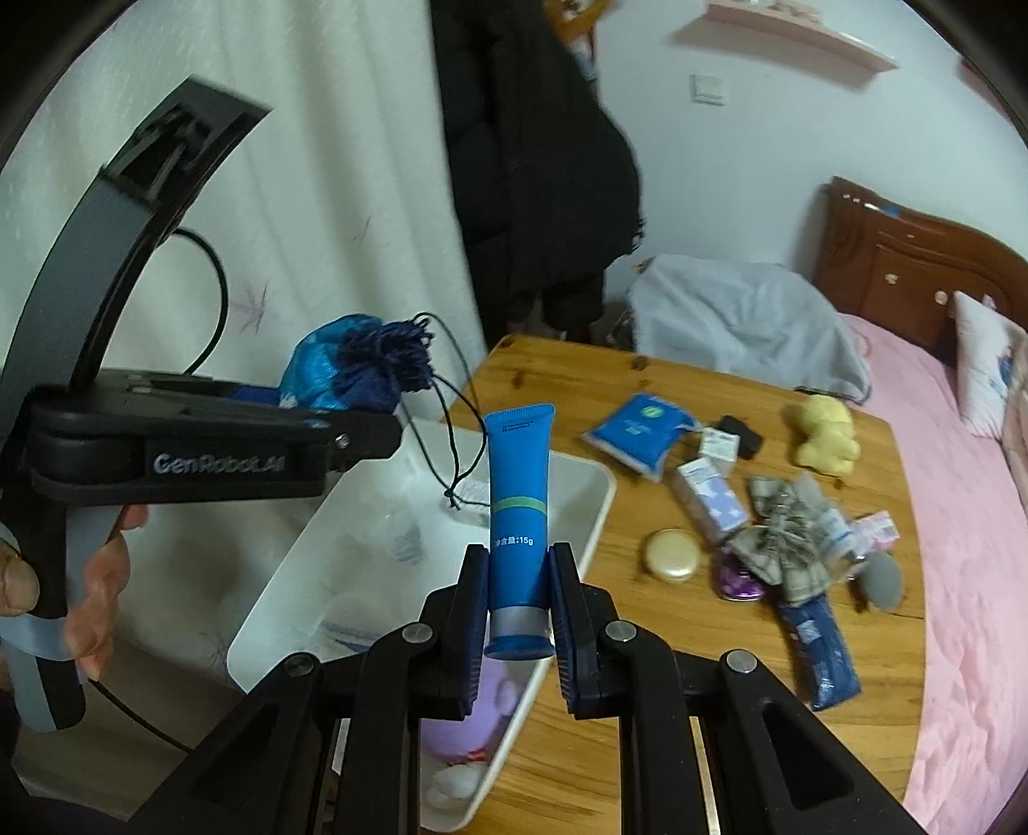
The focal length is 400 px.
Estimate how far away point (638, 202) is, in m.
0.588
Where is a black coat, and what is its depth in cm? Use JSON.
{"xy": [544, 175], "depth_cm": 48.5}
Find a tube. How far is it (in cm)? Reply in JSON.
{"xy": [519, 433], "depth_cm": 14.4}
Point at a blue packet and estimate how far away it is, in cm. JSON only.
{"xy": [640, 433], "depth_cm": 39.8}
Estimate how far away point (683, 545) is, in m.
0.338
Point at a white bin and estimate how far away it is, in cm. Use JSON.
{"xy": [329, 561], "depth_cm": 33.4}
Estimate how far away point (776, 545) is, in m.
0.306
